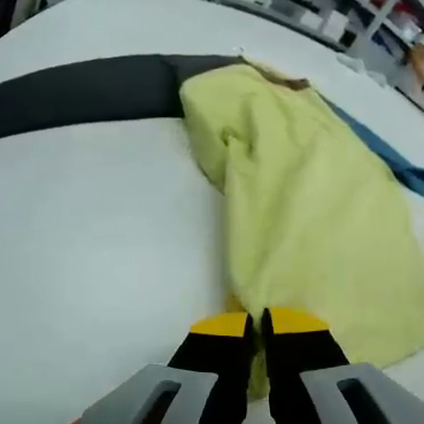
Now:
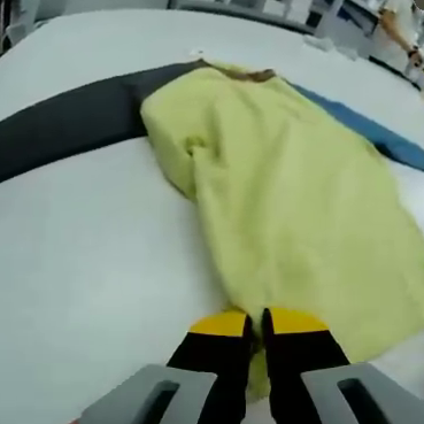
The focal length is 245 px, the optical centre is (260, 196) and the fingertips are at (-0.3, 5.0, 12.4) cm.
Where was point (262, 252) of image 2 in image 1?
[276, 254]
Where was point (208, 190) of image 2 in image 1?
[237, 183]
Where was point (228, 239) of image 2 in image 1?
[246, 235]
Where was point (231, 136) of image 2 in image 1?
[265, 135]
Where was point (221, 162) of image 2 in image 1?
[253, 158]
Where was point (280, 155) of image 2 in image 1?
[308, 164]
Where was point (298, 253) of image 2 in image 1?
[309, 260]
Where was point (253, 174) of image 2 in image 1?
[281, 176]
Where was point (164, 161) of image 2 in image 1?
[198, 146]
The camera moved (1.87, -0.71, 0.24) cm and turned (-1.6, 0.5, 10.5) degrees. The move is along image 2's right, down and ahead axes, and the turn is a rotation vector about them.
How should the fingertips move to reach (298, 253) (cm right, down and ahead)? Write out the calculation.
Same point in image 1: (309, 260)
Lens distortion: too large to triangulate
Depth by eye ≈ 15.6 cm
Right of the camera = (x − centre x) × depth / focal length = (298 − 260) × 15.6 / 245 = 2.4 cm
Down from the camera = (y − centre y) × depth / focal length = (253 − 196) × 15.6 / 245 = 3.6 cm
Offset = (right, down, depth) − fingertips = (2.4, 3.6, 15.6) − (-0.3, 5.0, 12.4) = (2.7, -1.4, 3.2) cm
If I closed now, would that point be between the fingertips? no
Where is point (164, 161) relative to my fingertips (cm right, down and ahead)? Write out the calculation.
Same point in image 1: (198, 146)
Lens distortion: too large to triangulate
Depth by eye ≈ 18.4 cm
Right of the camera ≈ -7.6 cm
Down from the camera ≈ -2.8 cm
Offset = (right, down, depth) − fingertips = (-7.6, -2.8, 18.4) − (-0.3, 5.0, 12.4) = (-7.3, -7.8, 6.0) cm
If I closed now, would that point be between the fingertips? no
